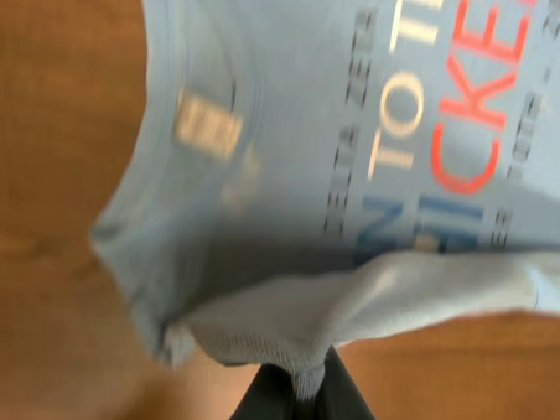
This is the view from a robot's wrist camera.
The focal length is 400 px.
What's the straight distance from the surface at <316, 52> over to the surface at <377, 400>?
roughly 27.0 cm
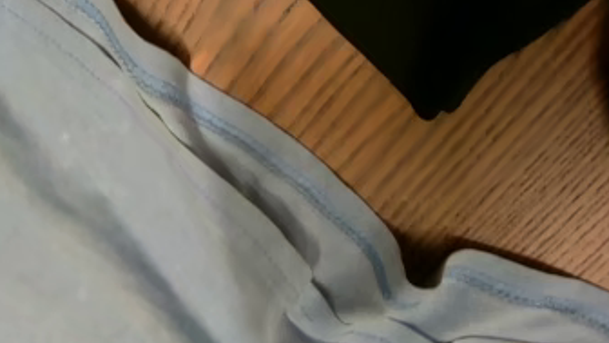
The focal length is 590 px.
What's the straight distance from the surface at <506, 236> over to the surface at <225, 318>?
roughly 10.9 cm
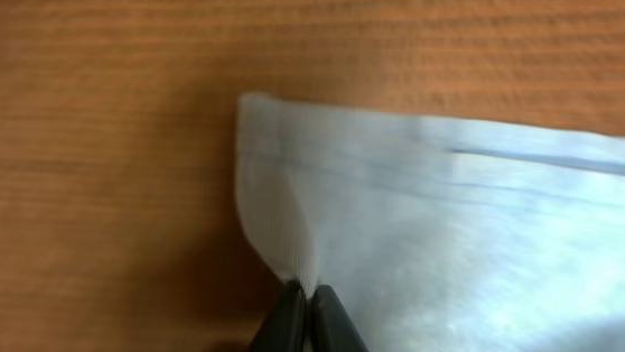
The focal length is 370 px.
What's the straight distance from the surface at <617, 141> over to the surface at <307, 241>?
roughly 10.2 cm
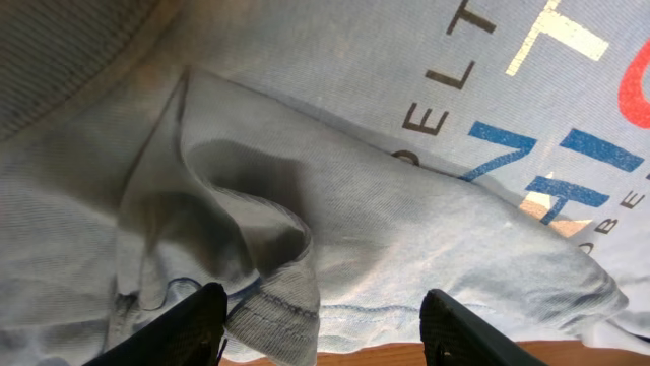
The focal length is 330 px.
What's the straight distance from the surface at <240, 117> over to the surface at <269, 348>?
roughly 6.6 cm
